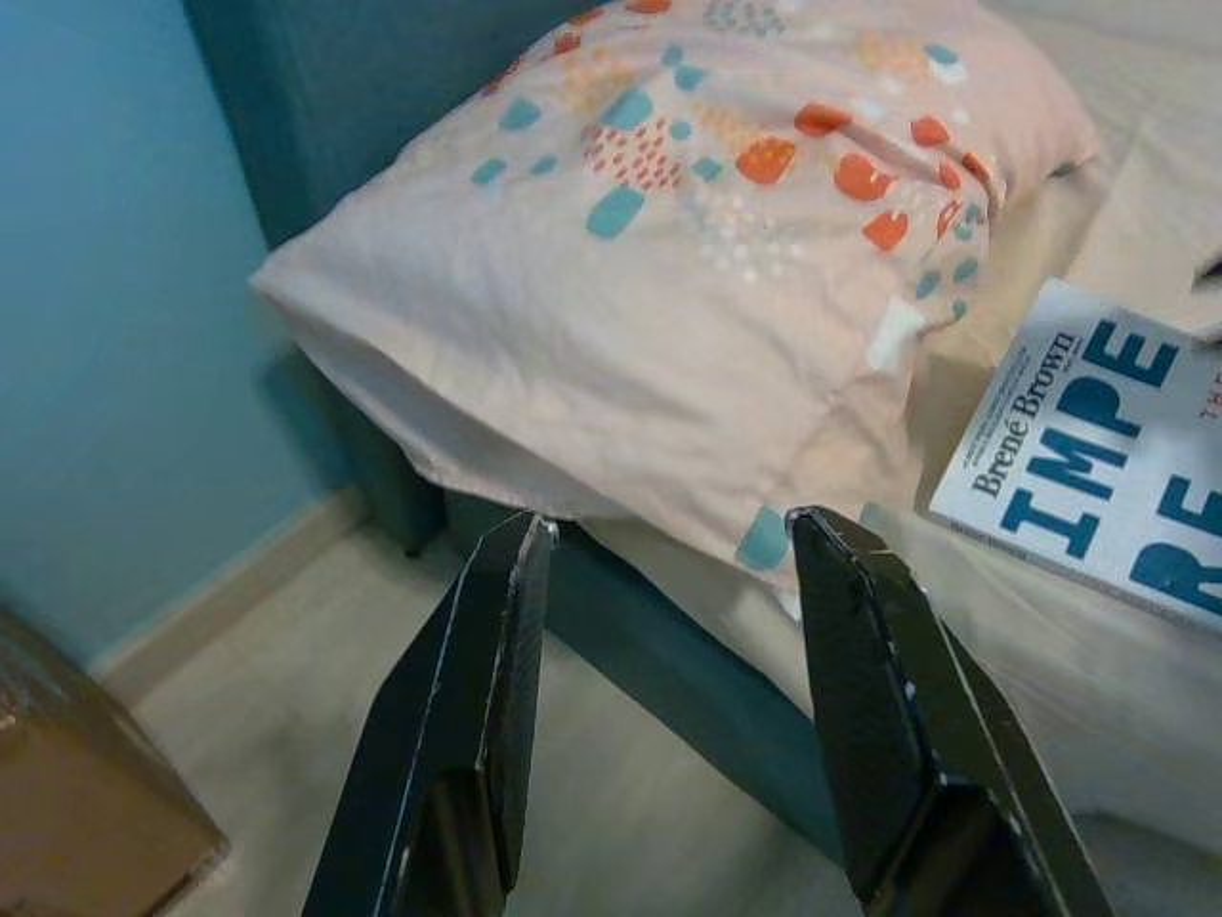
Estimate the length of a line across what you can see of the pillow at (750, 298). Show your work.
Actual size ≈ 37.9 cm
Opposite edges: (543, 39), (910, 498)
Size in pixels = √((910 − 543)² + (498 − 39)²) = 588 px
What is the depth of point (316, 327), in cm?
47.6
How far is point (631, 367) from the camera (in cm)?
39.6
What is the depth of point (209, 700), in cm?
79.0
